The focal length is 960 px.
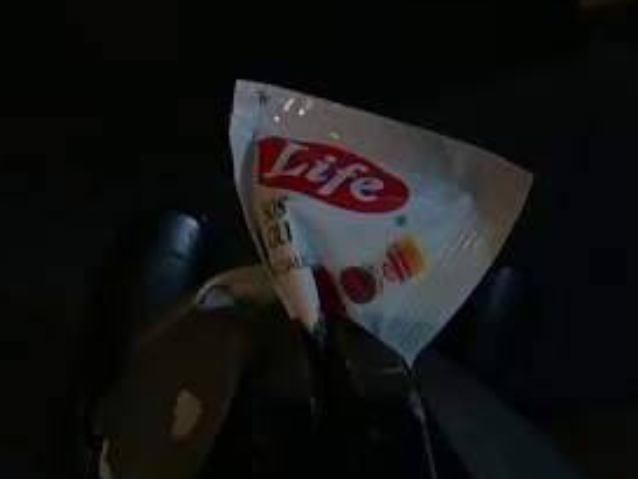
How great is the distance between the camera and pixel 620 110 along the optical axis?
2.032ft

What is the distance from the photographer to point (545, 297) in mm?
654

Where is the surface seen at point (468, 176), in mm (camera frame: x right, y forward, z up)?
(21, 138, 9)

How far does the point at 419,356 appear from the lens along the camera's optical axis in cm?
11.5

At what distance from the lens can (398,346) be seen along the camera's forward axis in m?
0.12

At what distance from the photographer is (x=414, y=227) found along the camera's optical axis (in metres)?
0.13

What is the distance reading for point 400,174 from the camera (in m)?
0.13

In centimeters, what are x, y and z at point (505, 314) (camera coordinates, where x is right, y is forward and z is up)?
(12.3, 63.4, -4.9)

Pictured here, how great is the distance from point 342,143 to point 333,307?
3.1cm

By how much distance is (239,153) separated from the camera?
0.14m

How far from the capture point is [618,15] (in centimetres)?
59.3

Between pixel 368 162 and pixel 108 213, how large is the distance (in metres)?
0.47

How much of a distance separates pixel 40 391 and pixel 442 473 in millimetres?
542

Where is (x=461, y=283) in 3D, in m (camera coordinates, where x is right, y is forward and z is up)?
(0.019, 0.128, -0.006)

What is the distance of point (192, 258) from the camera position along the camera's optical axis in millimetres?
594
